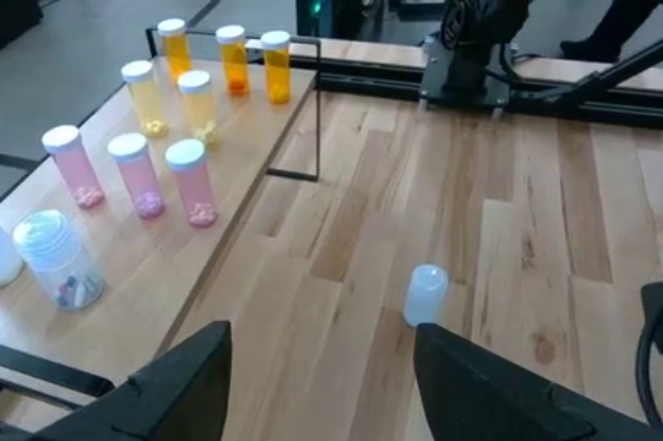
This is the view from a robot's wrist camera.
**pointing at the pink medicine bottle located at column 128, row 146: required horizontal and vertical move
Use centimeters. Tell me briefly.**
Shift 12.2 cm left and 2.1 cm up.

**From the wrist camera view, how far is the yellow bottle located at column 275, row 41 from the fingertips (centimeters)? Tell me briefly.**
The gap is 38.3 cm.

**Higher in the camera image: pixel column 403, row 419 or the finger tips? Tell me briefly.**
The finger tips are higher in the camera image.

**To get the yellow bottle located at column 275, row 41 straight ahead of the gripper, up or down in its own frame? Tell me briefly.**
It's up.

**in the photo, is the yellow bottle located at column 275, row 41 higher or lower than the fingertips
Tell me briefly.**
The yellow bottle located at column 275, row 41 is higher in the photo.

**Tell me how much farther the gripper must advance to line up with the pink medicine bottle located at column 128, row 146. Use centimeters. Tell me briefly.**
23.3 cm in the pointing direction.

